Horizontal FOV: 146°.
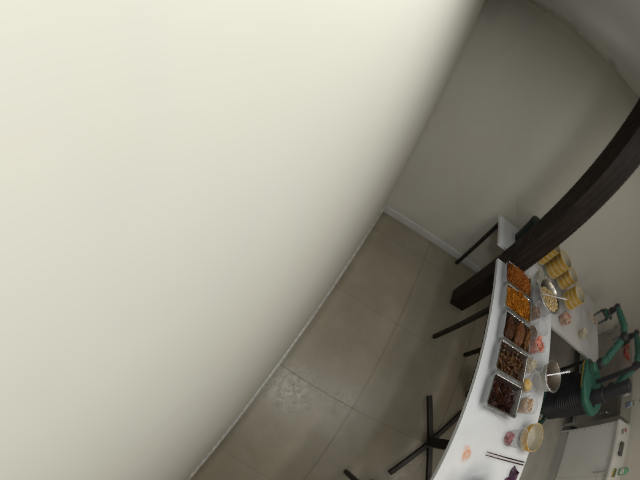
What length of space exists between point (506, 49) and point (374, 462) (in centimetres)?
309.9

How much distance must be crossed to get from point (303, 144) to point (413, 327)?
218.6cm

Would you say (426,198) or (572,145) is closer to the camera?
(572,145)

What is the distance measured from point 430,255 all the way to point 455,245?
31.5 centimetres

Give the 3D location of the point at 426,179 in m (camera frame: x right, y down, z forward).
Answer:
(0.996, -0.566, 2.153)

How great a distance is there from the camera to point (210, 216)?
0.110 metres

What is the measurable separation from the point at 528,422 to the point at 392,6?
6.442 ft

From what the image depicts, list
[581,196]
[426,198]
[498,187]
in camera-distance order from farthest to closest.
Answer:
[426,198] > [498,187] > [581,196]

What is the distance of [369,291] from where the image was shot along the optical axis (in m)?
2.128

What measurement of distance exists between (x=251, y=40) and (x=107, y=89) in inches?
2.04

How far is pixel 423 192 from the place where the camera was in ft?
7.432

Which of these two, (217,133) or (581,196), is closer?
(217,133)

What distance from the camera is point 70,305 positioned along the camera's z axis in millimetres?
52

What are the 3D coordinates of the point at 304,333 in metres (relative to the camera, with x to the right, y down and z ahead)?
(-0.119, 0.717, 1.829)

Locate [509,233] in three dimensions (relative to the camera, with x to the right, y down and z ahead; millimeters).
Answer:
(1656, -57, 1754)

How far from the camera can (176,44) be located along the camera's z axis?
0.148ft

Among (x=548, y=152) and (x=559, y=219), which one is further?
(x=548, y=152)

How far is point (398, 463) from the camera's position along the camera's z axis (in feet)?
4.277

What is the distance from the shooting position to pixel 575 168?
1179 mm

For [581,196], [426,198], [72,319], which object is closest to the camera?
[72,319]

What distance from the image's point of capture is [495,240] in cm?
209.5

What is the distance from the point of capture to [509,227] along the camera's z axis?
1.802m

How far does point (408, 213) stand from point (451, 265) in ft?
2.453
